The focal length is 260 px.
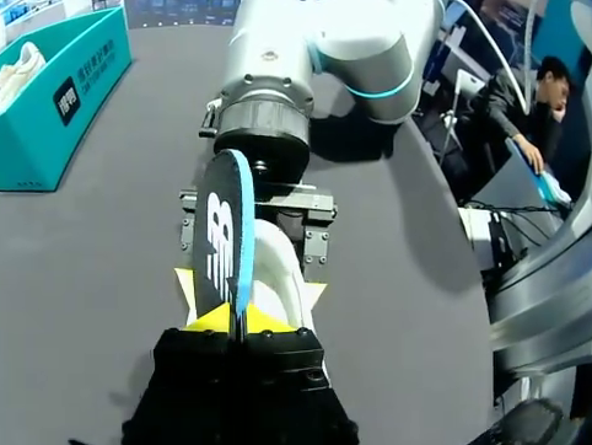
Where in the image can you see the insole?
(225, 230)

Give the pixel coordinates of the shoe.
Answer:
(283,277)

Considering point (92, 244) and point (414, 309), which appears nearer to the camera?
point (92, 244)

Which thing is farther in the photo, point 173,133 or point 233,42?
point 173,133

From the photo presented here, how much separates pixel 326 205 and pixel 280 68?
0.131 metres

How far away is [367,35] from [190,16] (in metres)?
4.321

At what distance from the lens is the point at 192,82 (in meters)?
0.392

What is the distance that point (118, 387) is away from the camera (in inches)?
6.29

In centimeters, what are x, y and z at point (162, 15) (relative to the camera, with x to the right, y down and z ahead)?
(-198.0, -337.3, 278.7)

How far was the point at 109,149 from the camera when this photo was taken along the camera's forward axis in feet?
0.921

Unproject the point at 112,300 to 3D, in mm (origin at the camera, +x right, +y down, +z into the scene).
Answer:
(-174, 80, 198)

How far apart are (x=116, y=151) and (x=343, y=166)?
12.55 inches

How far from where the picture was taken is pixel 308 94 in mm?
227

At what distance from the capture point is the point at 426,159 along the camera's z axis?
0.428m

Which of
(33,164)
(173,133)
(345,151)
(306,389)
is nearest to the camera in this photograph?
(306,389)

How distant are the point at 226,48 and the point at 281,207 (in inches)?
19.78

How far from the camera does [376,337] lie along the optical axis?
248mm

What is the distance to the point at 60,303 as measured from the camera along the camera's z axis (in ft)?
0.575

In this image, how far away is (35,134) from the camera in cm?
16.7
